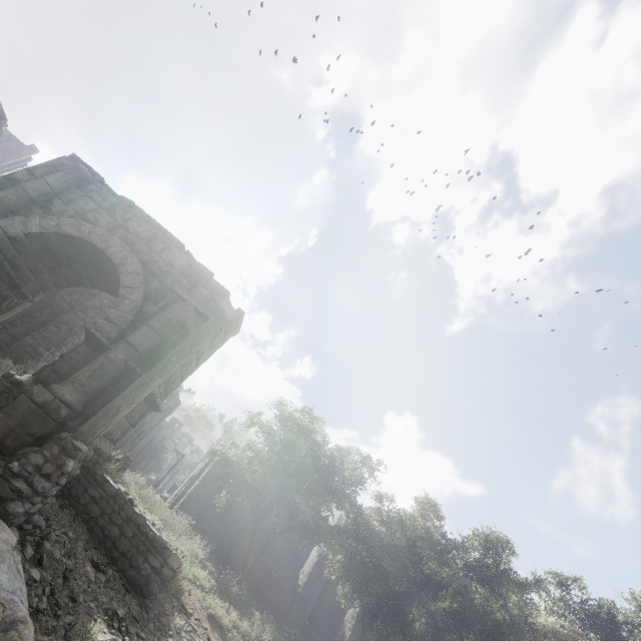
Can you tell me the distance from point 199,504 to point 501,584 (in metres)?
17.4

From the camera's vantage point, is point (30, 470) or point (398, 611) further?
point (398, 611)

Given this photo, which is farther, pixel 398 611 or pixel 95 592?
pixel 398 611

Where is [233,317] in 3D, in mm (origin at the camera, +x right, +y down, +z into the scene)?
(-2887, -83, 10680)

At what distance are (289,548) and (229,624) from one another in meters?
15.8

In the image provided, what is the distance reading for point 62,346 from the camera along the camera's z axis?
698 inches

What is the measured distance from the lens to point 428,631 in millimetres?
11414

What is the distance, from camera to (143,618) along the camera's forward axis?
5988 millimetres

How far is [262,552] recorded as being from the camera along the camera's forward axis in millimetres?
15227

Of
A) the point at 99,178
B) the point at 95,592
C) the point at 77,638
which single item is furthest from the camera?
the point at 99,178

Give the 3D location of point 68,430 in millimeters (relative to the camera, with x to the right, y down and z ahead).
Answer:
(-5428, 2363, 6906)

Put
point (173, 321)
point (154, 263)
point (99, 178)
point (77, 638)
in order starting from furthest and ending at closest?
point (99, 178) > point (154, 263) > point (173, 321) > point (77, 638)

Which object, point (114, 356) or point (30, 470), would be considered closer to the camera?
point (30, 470)

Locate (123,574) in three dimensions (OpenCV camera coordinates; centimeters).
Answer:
(-396, 511, 645)

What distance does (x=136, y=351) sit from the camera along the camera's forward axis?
331 inches

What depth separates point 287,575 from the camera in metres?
22.0

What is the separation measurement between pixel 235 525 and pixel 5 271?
19959 millimetres

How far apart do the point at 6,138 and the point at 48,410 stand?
69.2 meters

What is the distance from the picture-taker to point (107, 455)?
8.65 metres

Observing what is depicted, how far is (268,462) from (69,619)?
45.0ft

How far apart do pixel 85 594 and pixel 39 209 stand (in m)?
9.69

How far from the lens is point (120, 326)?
8461mm

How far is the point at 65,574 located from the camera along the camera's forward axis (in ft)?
17.4
